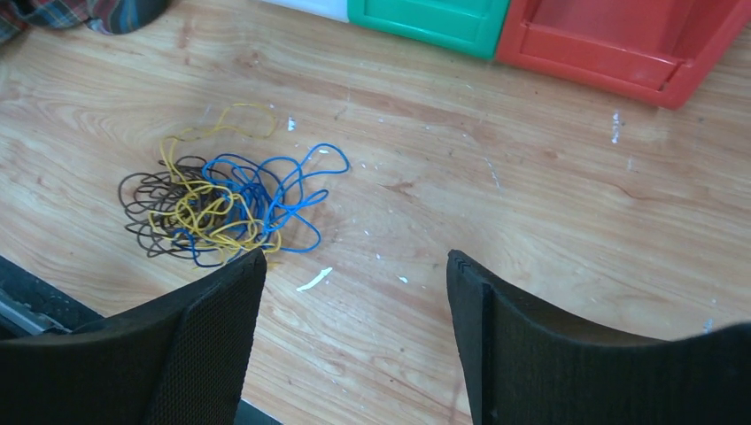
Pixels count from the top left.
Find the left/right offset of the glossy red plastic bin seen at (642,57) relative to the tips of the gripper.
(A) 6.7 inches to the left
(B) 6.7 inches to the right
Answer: (B) 6.7 inches to the right
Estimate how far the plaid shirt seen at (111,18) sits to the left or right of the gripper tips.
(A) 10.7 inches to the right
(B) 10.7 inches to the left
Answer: (B) 10.7 inches to the left
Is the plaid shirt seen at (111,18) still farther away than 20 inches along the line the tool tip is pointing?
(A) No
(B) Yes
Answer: (A) No
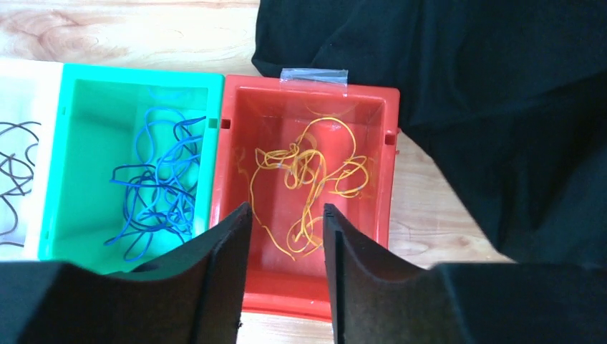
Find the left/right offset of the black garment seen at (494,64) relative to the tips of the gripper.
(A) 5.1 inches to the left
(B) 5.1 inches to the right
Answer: (B) 5.1 inches to the right
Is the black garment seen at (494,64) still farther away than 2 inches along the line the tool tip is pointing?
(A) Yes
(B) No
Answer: (A) Yes
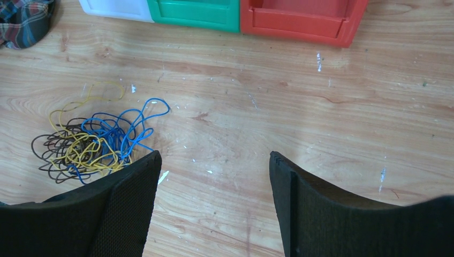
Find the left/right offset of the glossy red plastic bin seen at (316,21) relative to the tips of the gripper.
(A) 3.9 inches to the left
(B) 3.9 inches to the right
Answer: (B) 3.9 inches to the right
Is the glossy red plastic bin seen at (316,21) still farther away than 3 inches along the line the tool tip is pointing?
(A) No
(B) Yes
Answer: (B) Yes
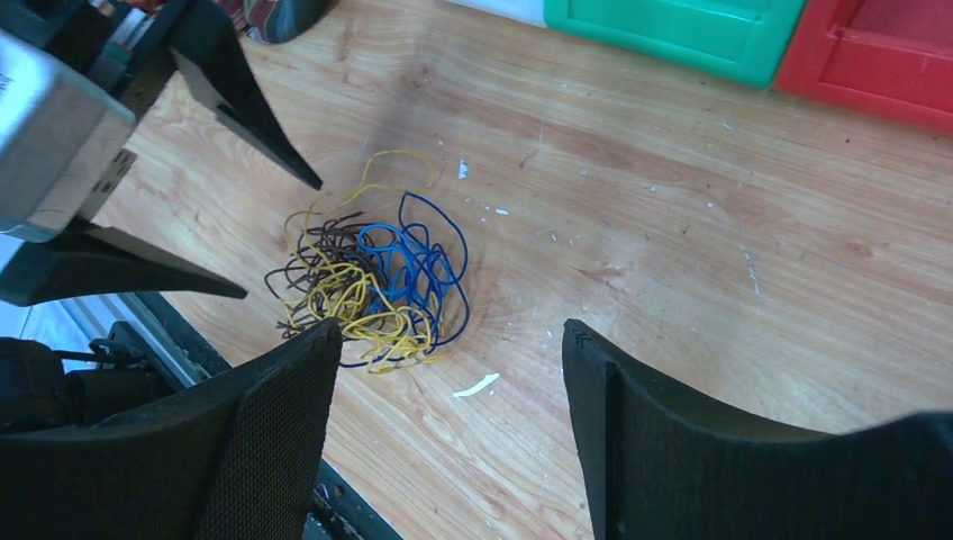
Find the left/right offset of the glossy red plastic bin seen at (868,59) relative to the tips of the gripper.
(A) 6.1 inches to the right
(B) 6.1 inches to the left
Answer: (A) 6.1 inches to the right
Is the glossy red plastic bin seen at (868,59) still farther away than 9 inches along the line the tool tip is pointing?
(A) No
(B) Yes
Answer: (A) No
